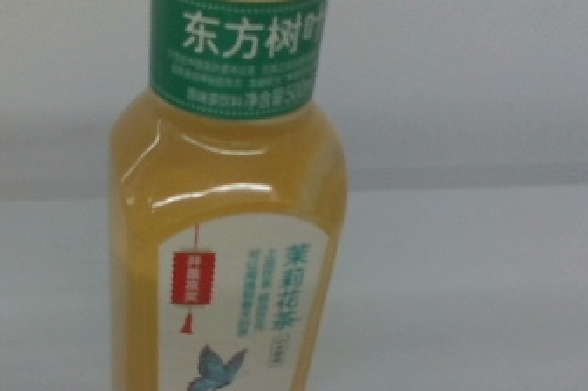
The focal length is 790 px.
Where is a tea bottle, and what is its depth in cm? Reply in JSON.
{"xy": [232, 262], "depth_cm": 19.8}
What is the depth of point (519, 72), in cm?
45.9
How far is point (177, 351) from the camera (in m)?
0.218
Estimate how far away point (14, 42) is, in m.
0.406
